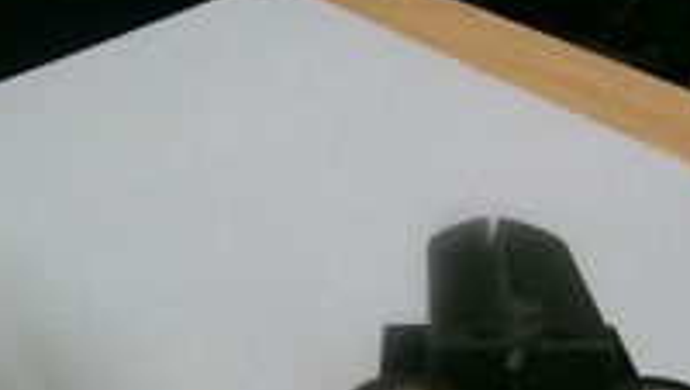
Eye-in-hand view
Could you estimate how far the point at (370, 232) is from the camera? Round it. 34cm
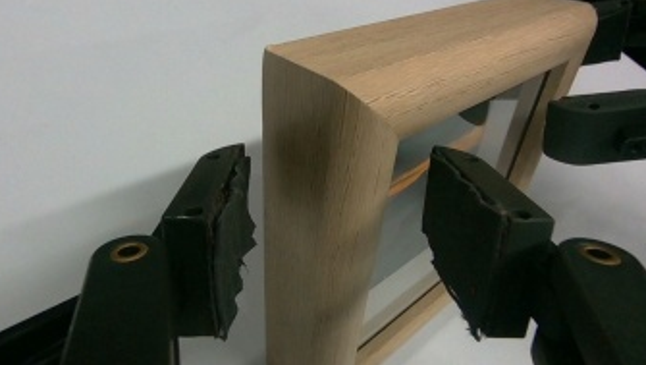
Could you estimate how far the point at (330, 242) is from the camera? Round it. 9cm
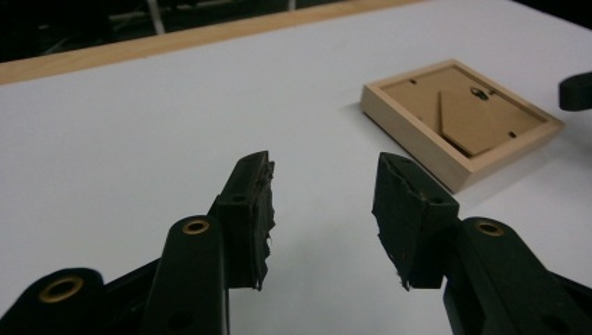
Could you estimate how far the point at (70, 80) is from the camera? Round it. 31cm
